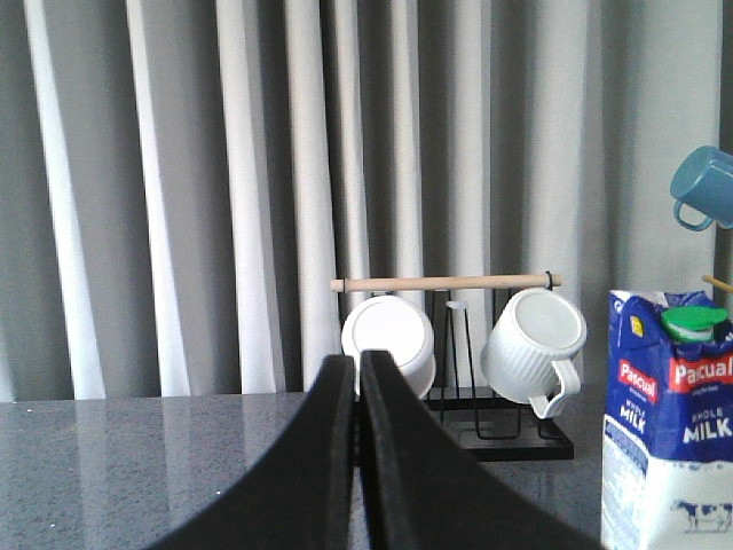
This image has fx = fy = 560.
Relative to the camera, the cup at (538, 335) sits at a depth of 0.52 metres.
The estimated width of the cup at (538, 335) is 0.08 metres.
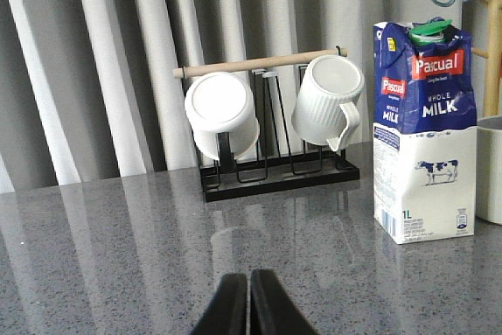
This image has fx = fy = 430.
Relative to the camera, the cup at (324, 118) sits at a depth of 0.55 metres.
